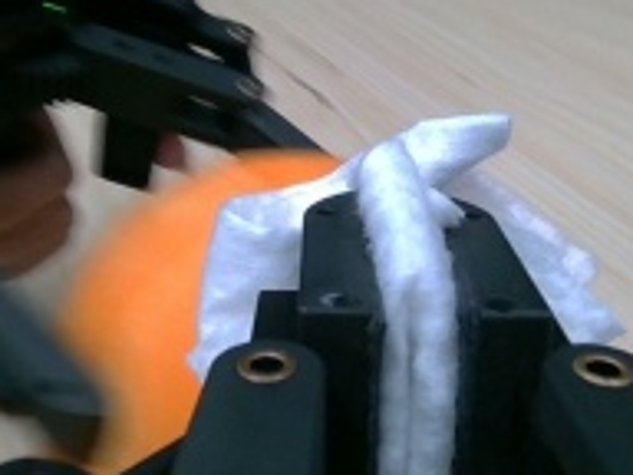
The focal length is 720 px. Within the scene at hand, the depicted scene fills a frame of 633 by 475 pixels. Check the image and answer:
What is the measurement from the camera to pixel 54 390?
0.110 meters

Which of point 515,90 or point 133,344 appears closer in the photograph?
point 133,344

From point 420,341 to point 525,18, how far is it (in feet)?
1.466

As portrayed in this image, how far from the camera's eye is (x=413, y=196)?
90 mm

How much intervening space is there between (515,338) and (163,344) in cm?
6.1

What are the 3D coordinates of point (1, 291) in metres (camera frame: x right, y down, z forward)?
(-0.058, 0.010, 0.133)

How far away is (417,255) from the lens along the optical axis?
83 millimetres

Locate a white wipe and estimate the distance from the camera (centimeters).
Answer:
(413, 282), 8.1 centimeters

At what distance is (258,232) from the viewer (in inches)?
4.08

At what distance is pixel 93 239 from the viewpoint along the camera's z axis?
0.333m

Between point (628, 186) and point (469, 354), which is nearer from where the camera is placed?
point (469, 354)

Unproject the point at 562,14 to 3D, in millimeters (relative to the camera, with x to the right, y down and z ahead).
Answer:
(166, -151, 475)

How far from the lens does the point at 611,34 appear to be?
0.453 metres

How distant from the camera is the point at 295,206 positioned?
0.108m

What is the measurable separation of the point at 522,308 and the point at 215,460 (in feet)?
0.117

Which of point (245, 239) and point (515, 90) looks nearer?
point (245, 239)

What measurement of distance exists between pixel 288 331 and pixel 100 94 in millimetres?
121

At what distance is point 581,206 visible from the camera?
1.076 feet
